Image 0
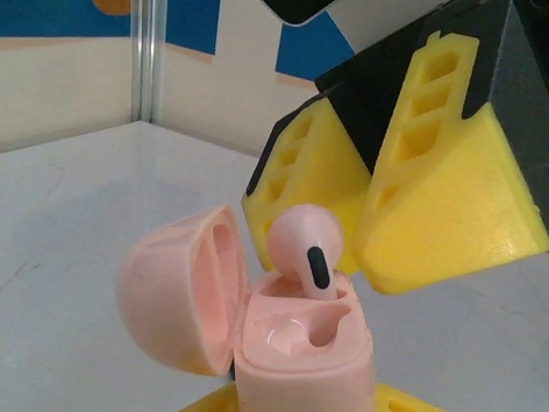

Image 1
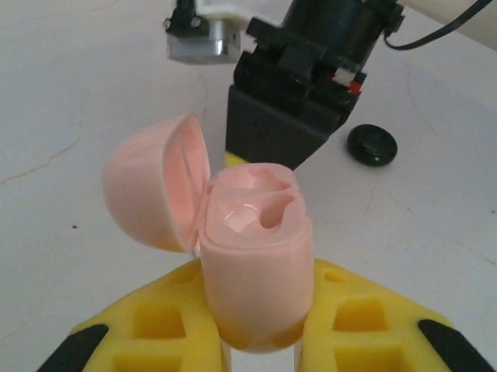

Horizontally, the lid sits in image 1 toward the left.
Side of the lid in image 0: left.
